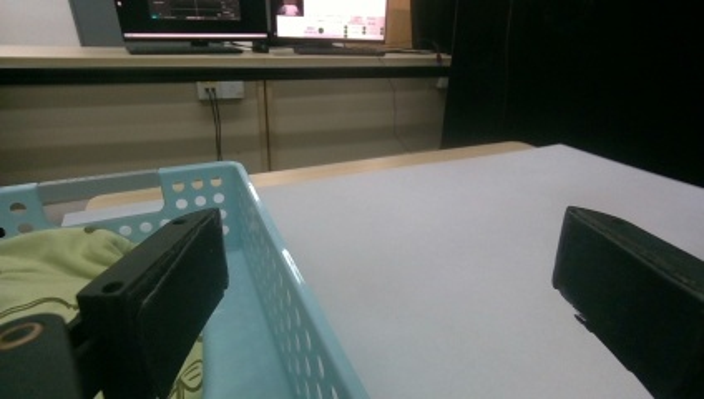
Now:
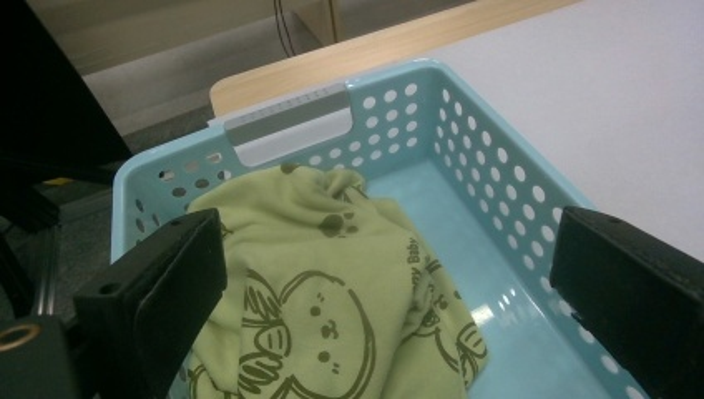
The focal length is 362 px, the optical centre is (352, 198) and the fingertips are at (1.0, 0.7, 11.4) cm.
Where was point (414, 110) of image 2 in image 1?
[221, 200]
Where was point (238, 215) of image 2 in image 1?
[23, 264]
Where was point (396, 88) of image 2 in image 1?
[202, 178]
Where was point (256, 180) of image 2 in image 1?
[55, 235]
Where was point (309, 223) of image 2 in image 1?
[89, 275]
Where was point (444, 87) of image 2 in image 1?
[237, 181]
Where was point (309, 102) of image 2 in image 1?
[122, 176]
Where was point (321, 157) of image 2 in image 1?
[131, 228]
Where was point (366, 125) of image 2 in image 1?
[176, 206]
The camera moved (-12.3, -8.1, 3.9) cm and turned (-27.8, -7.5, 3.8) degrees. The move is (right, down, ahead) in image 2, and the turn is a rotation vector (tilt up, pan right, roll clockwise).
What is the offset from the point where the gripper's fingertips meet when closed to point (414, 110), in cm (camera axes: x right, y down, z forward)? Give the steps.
Same point in image 1: (221, 200)
Lens distortion: small
Corrected for the turn = (221, 200) rotated by (27.8, 7.5, -3.8) degrees = (255, 22)
Disparity in x = 255 - 414 = -159 px
Pixels from centre = 255 - 352 = -97 px
Depth = (focal length * move right - pixels from centre * move ahead) / disparity = (362 * (-12.3) - (-97) * 3.9) / (-159) = (-4452.6 - (-378.3)) / (-159) = -4074.3 / (-159) = 25.6 cm
Right of the camera = (x - centre x) * depth / focal length = (414 - 352) * 25.6 / 362 = 4.4 cm
Down from the camera = (y - centre y) * depth / focal length = (110 - 198) * 25.6 / 362 = -6.2 cm
Offset = (right, down, depth) - fingertips = (4.4, -6.2, 25.6) - (1.0, 0.7, 11.4) = (3.4, -6.9, 14.2) cm
Between the fingers? no
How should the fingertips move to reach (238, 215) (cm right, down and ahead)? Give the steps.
Same point in image 1: (23, 264)
Lens distortion: small
Corrected for the turn = (23, 264) rotated by (27.8, 7.5, -3.8) degrees = (95, 105)
Disparity in x = 95 - 238 = -143 px
Pixels from centre = 95 - 352 = -257 px
Depth = (focal length * move right - pixels from centre * move ahead) / disparity = (362 * (-12.3) - (-257) * 3.9) / (-143) = (-4452.6 - (-1002.3)) / (-143) = -3450.3 / (-143) = 24.1 cm
Right of the camera = (x - centre x) * depth / focal length = (238 - 352) * 24.1 / 362 = -7.6 cm
Down from the camera = (y - centre y) * depth / focal length = (215 - 198) * 24.1 / 362 = 1.1 cm
Offset = (right, down, depth) - fingertips = (-7.6, 1.1, 24.1) - (1.0, 0.7, 11.4) = (-8.6, 0.4, 12.7) cm
Between the fingers? no
